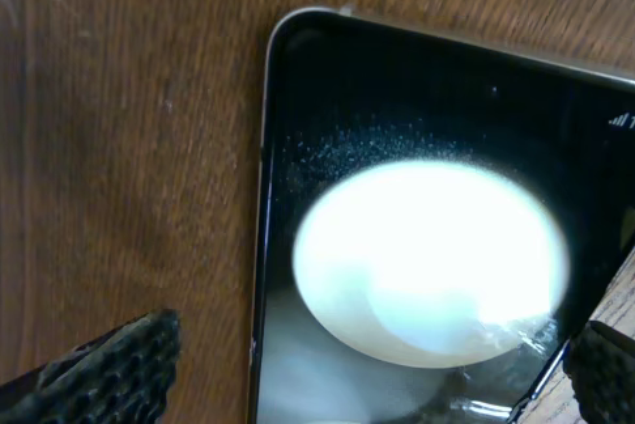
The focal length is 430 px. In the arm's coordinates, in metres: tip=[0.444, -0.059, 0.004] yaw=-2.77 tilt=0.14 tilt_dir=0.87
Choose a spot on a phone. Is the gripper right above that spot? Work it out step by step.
Phone: at (476, 166)
Spot straight below the gripper: (380, 327)
Gap right in the image ≈ 0.017 m
Gap up in the image ≈ 0.043 m
Image right, in the arm's axes = (cos(yaw), sin(yaw)) = (cos(-2.77), sin(-2.77)) = (-0.932, -0.363)
Image up, in the arm's axes = (-sin(yaw), cos(yaw)) = (0.363, -0.932)
Move = gap right · image right + gap up · image up = 0.017 · (-0.932, -0.363) + 0.043 · (0.363, -0.932) = (0.000, -0.046) m
New position = tip + move = (0.444, -0.059) + (0.000, -0.046) = (0.444, -0.105) m
Distance to move = √(0.000² + (-0.046)²) = 0.046 m
Lined up (within 0.02 m)? 0.046 ≥ 0.02, so no
